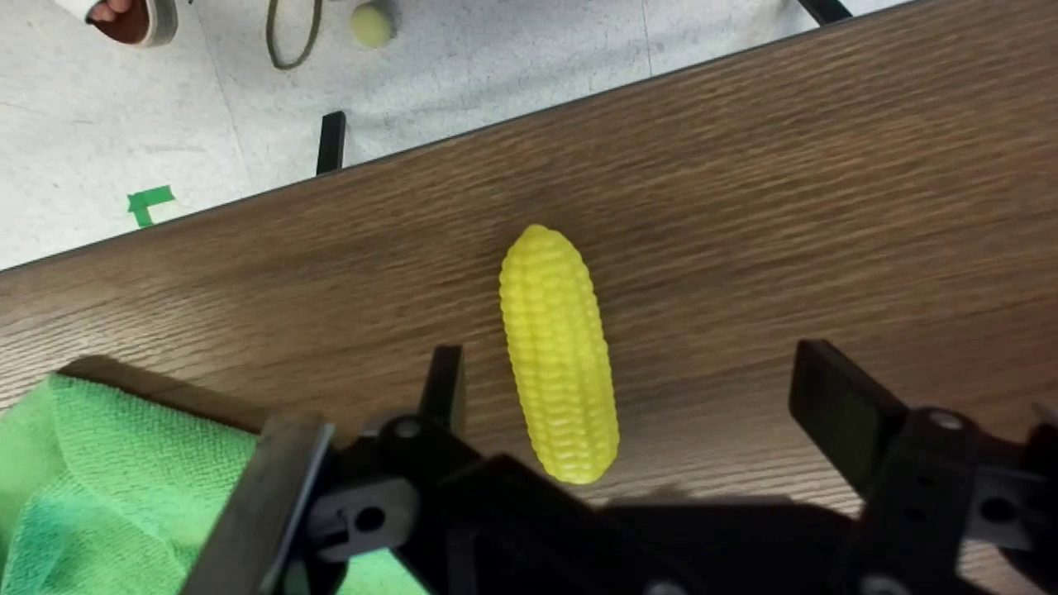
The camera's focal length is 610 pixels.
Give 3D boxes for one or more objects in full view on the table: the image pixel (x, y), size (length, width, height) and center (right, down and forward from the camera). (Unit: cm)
yellow toy corn: [557, 346]; [7.8, 2.9, 4.3]; [1.0, 1.5, 20.0] cm

